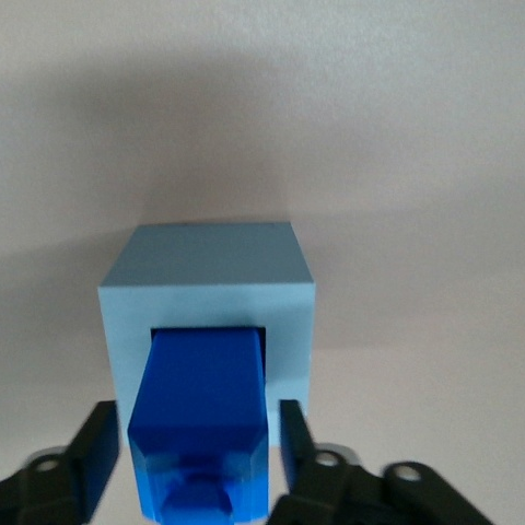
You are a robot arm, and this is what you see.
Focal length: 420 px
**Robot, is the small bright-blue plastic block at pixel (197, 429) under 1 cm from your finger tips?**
No

